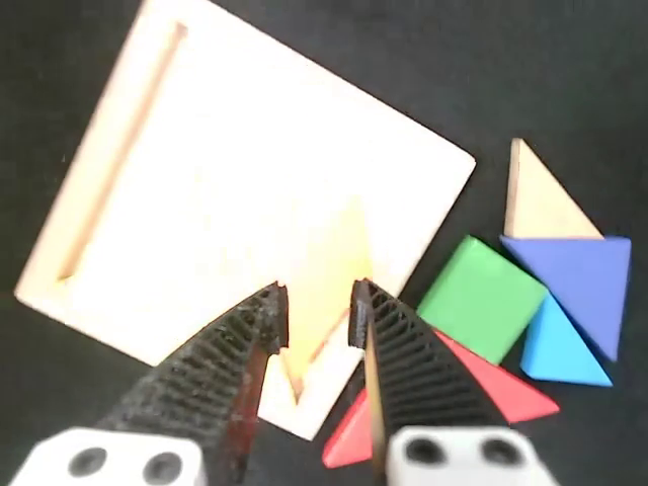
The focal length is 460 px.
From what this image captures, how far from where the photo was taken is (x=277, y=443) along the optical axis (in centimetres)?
18.5

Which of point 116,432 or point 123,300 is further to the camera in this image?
point 123,300

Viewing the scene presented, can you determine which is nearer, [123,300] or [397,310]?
[397,310]

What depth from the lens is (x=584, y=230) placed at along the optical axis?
0.18 metres

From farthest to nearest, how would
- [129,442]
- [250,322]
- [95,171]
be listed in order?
[95,171] → [250,322] → [129,442]

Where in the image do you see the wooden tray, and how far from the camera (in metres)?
[254,152], 0.167 metres

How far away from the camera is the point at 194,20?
0.16 m

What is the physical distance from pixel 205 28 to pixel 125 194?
0.211 ft

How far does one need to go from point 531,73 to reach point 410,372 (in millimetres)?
130

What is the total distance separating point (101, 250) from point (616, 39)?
205mm

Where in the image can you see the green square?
(481,296)

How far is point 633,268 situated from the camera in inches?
7.25

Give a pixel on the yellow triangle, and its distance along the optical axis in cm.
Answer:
(334, 254), 17.1 cm

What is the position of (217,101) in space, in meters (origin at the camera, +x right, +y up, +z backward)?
(-0.036, 0.047, -0.163)

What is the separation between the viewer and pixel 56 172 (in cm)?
16.5

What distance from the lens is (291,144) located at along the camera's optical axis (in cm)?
16.7

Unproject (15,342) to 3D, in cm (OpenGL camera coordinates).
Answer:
(-11.3, -4.0, -17.3)

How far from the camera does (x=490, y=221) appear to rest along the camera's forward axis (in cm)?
17.8

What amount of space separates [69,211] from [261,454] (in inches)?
4.65

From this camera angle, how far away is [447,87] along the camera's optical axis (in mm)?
169
